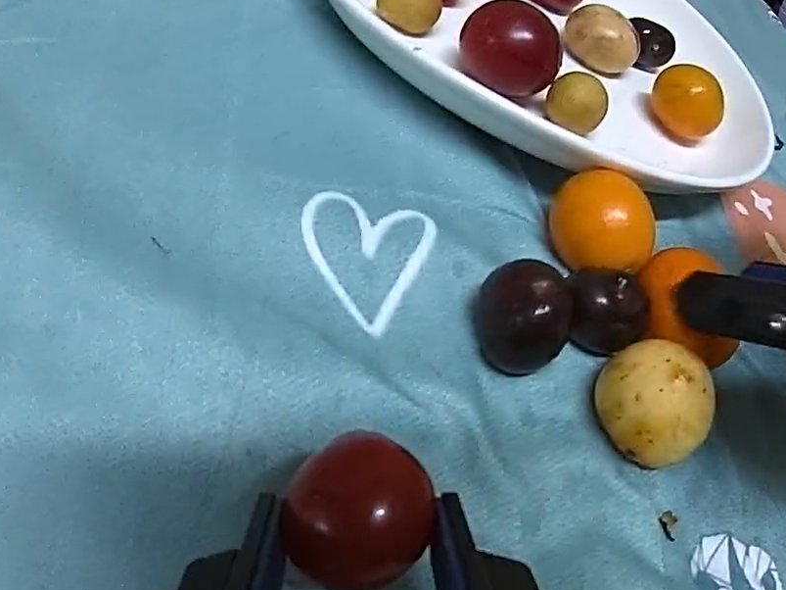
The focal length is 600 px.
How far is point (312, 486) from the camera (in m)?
0.113
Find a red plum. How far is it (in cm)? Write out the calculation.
Pixel: (357, 510)
Edge pixels: (300, 572), (414, 457)
Size in the image = √((414 - 300)² + (572 - 457)²) = 162 px
Actual size ≈ 3.2 cm
Depth = focal length · actual size / size in the image = 600 · 3.2 / 162 = 11.9 cm
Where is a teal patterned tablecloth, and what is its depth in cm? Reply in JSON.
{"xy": [13, 222], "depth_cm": 15.9}
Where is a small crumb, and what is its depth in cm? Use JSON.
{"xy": [668, 525], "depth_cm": 16.4}
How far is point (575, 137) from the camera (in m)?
0.182
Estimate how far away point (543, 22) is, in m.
0.204
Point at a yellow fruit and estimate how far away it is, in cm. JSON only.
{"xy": [654, 403], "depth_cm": 15.6}
